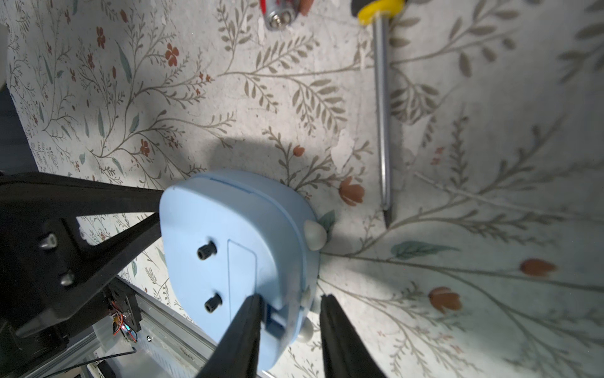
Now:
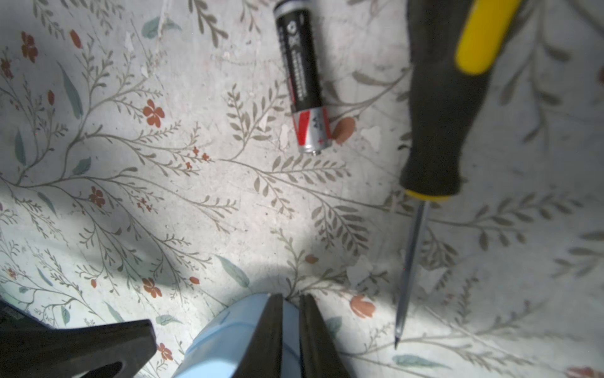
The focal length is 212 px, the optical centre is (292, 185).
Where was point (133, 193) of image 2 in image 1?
[165, 134]
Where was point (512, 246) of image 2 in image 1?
[500, 59]
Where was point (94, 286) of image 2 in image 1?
hidden
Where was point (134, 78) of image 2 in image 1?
[158, 29]
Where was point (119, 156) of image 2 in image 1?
[154, 104]
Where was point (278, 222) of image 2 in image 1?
[267, 121]
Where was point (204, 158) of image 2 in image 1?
[207, 79]
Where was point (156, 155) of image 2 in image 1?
[176, 92]
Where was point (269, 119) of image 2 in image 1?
[248, 18]
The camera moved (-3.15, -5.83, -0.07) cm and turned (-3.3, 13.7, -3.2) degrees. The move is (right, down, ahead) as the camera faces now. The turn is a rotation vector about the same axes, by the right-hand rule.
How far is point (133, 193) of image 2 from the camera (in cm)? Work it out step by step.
In image 1: (165, 134)
Lens distortion: small
With the camera's turn undone = (165, 134) rotated by (3.3, -13.7, 3.2) degrees = (84, 99)
Parallax in y = 99 - 193 = -94 px
Pixels from centre = 99 - 185 = -86 px
Depth = (focal length * move down - pixels from centre * move ahead) / parallax = (212 * (-5.83) - (-86) * (-0.07)) / (-94) = (-1235.96 - 6.02) / (-94) = -1241.98 / (-94) = 13.2 cm
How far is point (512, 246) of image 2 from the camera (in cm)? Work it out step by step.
In image 1: (500, 59)
Lens distortion: small, but non-square pixels can throw off triangulation
Depth by eye ≈ 7.8 cm
